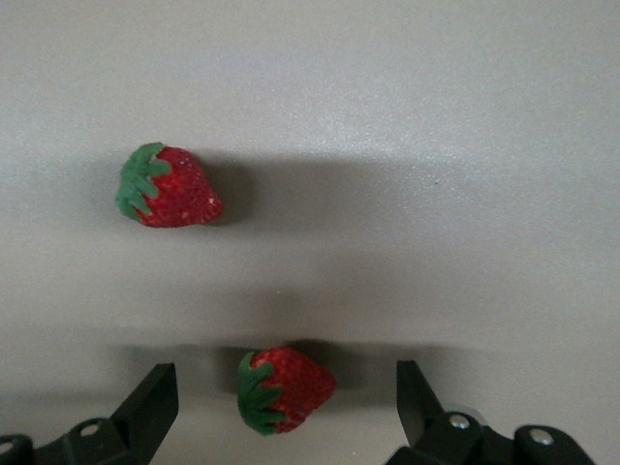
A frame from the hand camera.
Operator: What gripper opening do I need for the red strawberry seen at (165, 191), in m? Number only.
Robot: 0.030
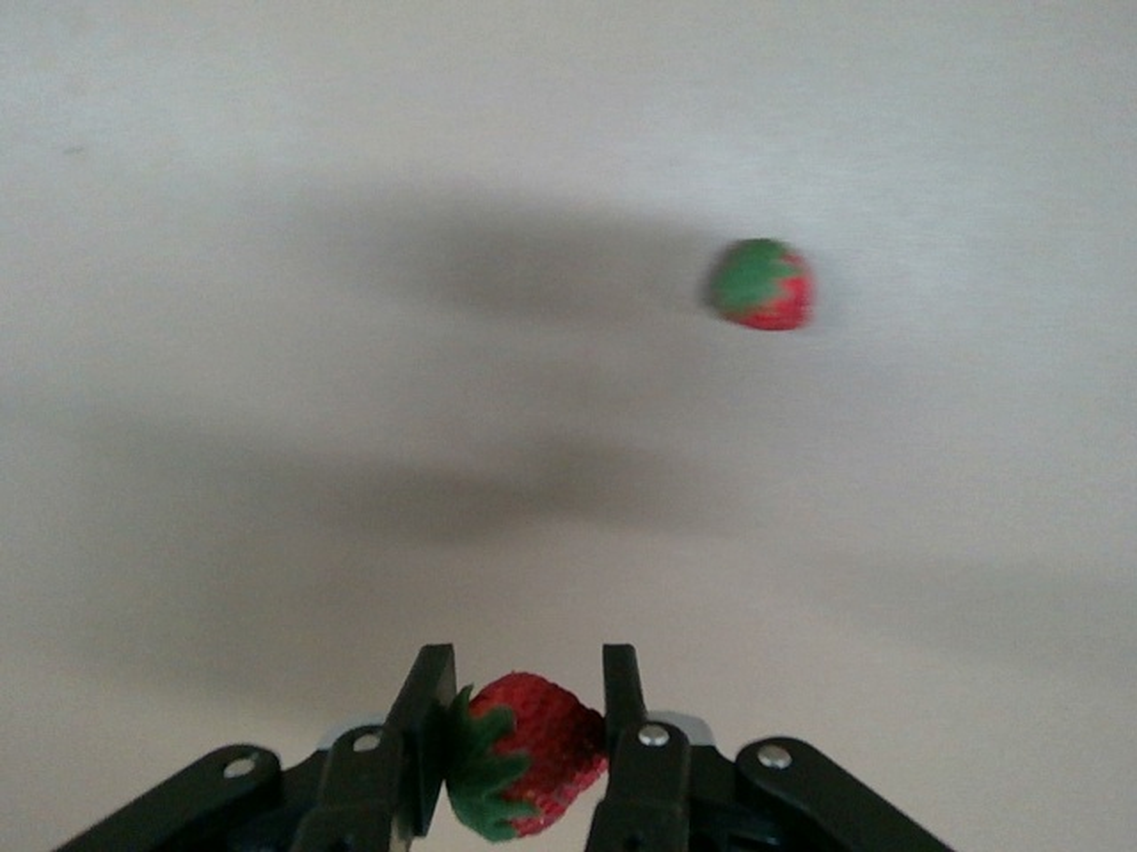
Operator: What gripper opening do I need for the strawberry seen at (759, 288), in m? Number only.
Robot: 0.036
